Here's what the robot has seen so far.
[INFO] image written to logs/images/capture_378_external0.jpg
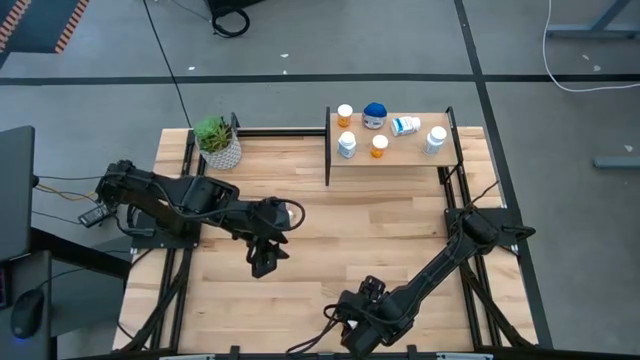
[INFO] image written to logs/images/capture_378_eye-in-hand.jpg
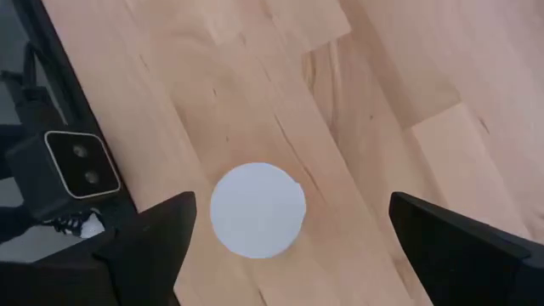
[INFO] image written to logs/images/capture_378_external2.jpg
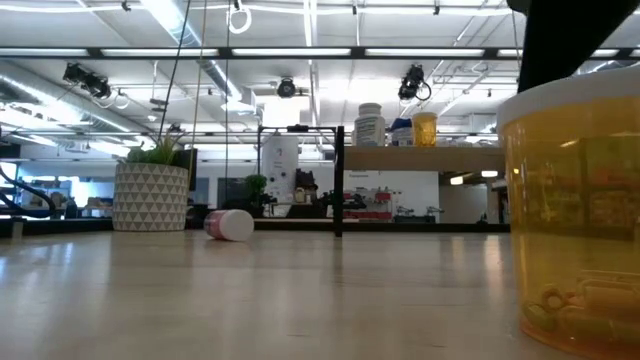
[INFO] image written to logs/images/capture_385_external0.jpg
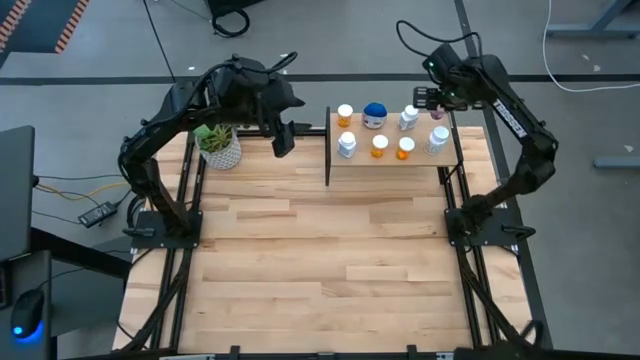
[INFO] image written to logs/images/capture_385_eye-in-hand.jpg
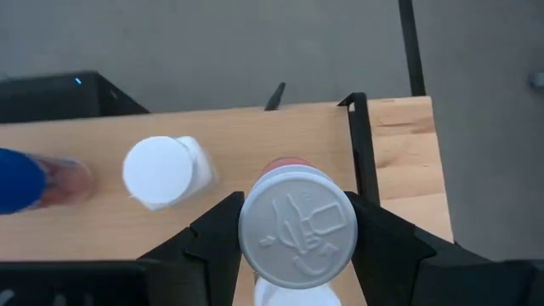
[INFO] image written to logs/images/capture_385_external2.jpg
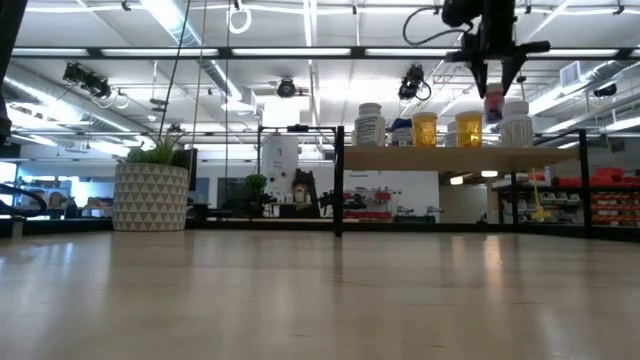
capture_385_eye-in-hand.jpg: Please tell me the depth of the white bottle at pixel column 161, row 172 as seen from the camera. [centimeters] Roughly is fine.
16 centimeters
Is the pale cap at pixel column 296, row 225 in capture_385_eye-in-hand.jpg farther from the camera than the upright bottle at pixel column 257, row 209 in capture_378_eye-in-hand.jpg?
No
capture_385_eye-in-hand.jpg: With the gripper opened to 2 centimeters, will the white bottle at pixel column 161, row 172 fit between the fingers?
No
